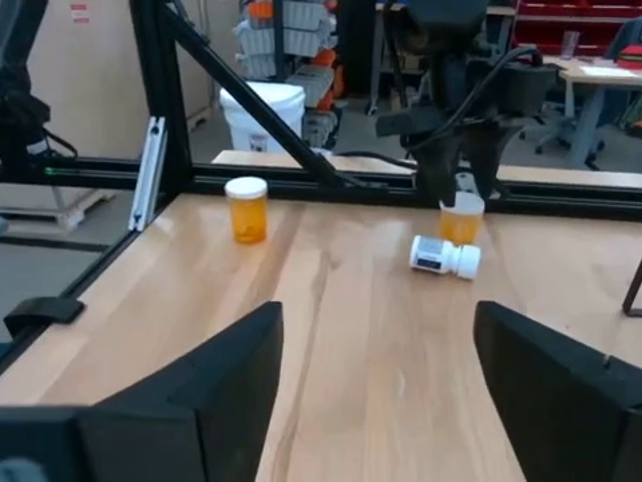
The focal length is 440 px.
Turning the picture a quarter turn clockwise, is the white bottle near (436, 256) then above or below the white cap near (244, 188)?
below
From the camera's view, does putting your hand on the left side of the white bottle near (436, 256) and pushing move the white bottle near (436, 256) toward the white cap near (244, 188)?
no
